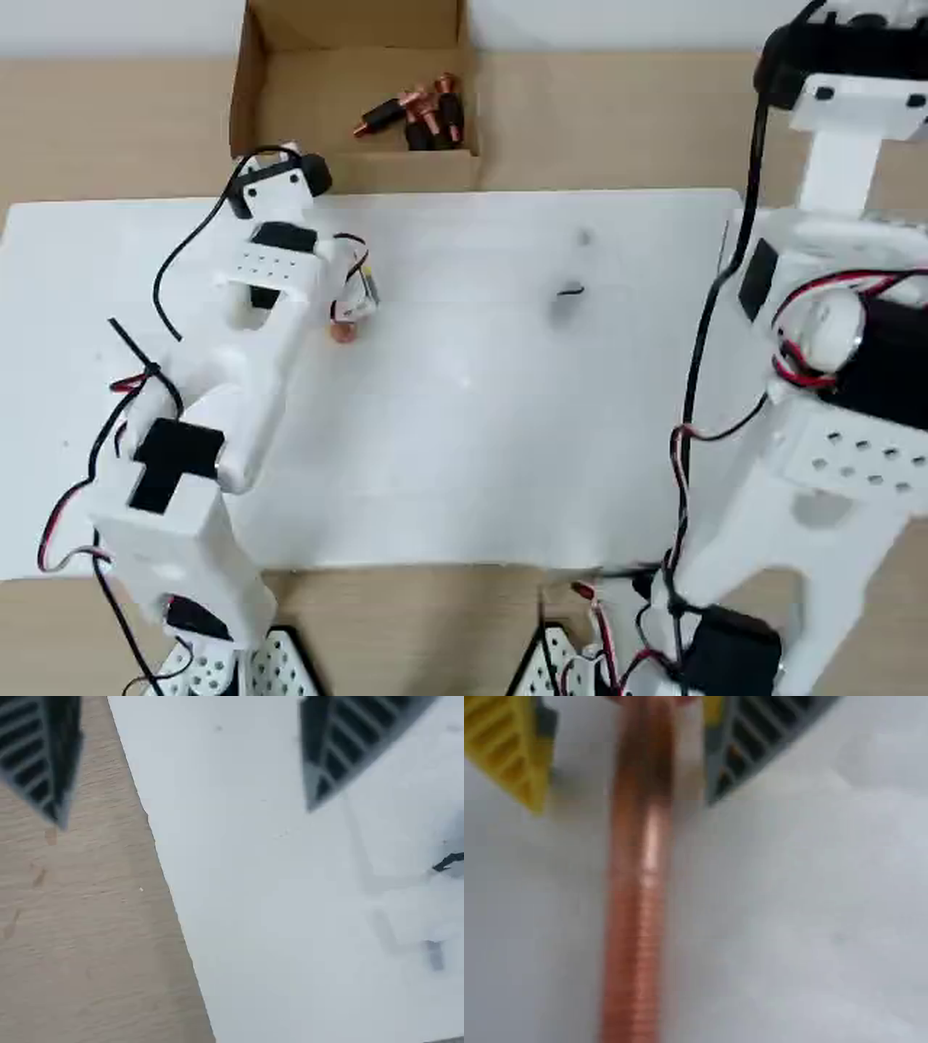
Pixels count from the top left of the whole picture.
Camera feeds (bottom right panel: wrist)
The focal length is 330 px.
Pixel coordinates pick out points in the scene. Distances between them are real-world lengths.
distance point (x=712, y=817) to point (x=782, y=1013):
8.5 cm
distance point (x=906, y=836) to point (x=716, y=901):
7.8 cm
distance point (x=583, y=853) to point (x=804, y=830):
8.7 cm
